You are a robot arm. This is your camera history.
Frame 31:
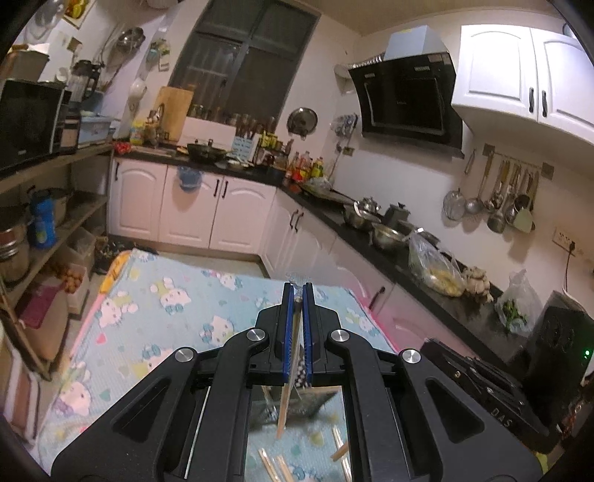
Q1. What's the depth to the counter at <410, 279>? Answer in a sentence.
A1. From where the picture was taken, the counter at <410, 279> is about 63.2 cm away.

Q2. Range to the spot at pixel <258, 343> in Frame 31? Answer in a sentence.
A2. The z-distance from the camera to the spot at pixel <258, 343> in Frame 31 is 7.4 cm.

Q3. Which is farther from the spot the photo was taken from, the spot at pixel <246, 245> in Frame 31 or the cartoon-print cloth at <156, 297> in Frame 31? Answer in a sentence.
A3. Between the spot at pixel <246, 245> in Frame 31 and the cartoon-print cloth at <156, 297> in Frame 31, the more distant from the lens is the spot at pixel <246, 245> in Frame 31.

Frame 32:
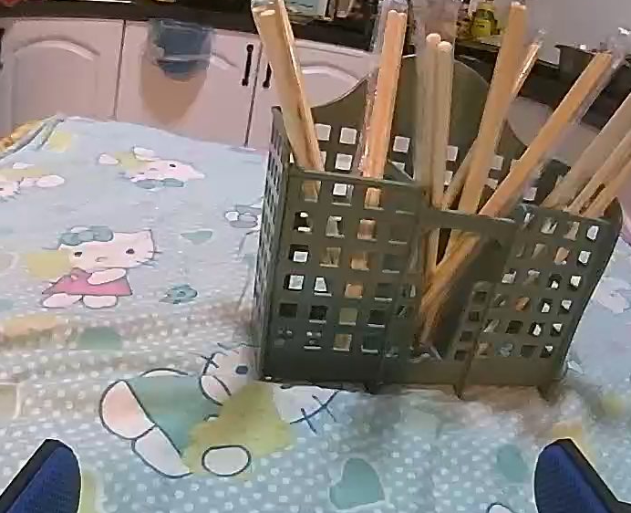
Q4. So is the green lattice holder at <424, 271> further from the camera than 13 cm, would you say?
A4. Yes

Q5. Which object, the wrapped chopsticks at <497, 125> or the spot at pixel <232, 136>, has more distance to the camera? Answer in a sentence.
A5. As for the wrapped chopsticks at <497, 125> and the spot at pixel <232, 136>, the farther away is the spot at pixel <232, 136>.

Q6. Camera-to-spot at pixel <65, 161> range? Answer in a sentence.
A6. Seen from the camera, the spot at pixel <65, 161> lies at a depth of 52.4 cm.

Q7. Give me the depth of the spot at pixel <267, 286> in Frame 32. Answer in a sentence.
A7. The spot at pixel <267, 286> in Frame 32 lies at roughly 24.8 cm from the camera.

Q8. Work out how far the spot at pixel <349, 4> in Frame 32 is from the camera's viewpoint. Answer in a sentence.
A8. The depth of the spot at pixel <349, 4> in Frame 32 is 198.9 cm.

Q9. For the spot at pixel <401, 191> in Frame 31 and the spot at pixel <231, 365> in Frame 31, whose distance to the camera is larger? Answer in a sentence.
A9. Between the spot at pixel <401, 191> in Frame 31 and the spot at pixel <231, 365> in Frame 31, the greater distance from the camera belongs to the spot at pixel <401, 191> in Frame 31.

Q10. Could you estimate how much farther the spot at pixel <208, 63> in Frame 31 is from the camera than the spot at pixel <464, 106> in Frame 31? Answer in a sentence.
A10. The depth gap between the spot at pixel <464, 106> in Frame 31 and the farther spot at pixel <208, 63> in Frame 31 is 92.8 cm.

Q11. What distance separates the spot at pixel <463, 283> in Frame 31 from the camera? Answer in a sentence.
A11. Measured from the camera, the spot at pixel <463, 283> in Frame 31 is 60.8 cm away.

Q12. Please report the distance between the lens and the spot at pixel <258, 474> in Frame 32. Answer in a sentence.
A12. The depth of the spot at pixel <258, 474> in Frame 32 is 20.7 cm.

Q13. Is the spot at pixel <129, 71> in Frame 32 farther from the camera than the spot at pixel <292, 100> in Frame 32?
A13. Yes

